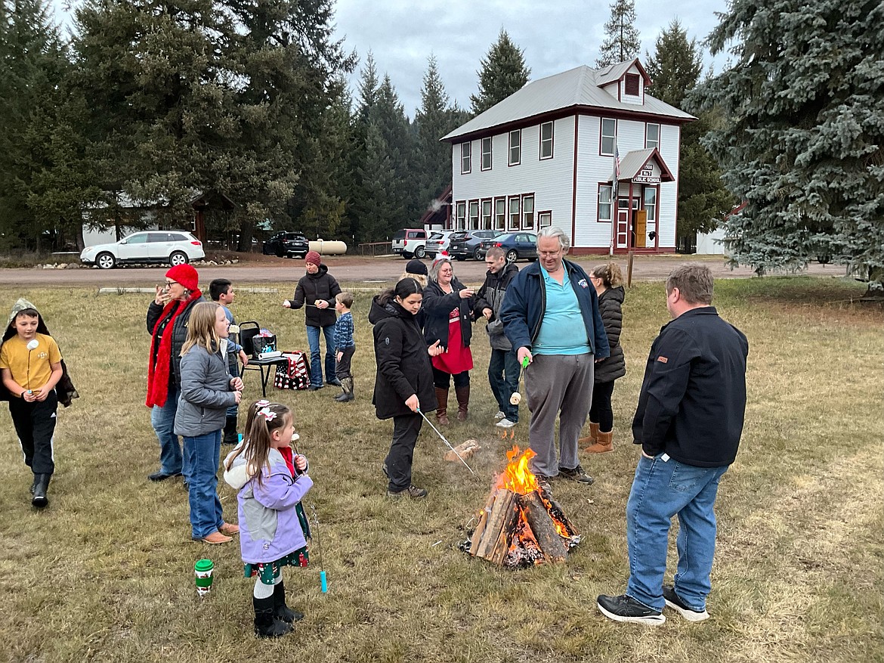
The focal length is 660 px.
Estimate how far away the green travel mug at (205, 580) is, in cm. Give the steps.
Endpoints: (202, 558), (202, 597)
Physical size: about 22.2 cm
Apparent size = 597 - 558 = 39 px
Distance = focal length * physical size / apparent size = 660 * 22.2 / 39 = 375.7 cm
